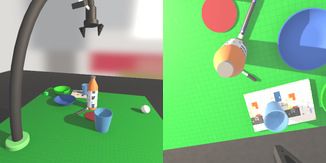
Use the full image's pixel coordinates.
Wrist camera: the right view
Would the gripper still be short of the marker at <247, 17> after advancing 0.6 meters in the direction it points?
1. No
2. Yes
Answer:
1.
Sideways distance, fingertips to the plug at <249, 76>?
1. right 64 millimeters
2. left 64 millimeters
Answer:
1.
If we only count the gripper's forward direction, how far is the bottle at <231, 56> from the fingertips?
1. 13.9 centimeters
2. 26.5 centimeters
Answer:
2.
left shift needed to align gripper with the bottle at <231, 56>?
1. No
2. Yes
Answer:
1.
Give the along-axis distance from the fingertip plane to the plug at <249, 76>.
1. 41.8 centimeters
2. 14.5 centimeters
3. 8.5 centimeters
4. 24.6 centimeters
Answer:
1.
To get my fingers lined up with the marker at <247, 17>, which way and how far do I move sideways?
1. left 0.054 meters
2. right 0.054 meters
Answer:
2.
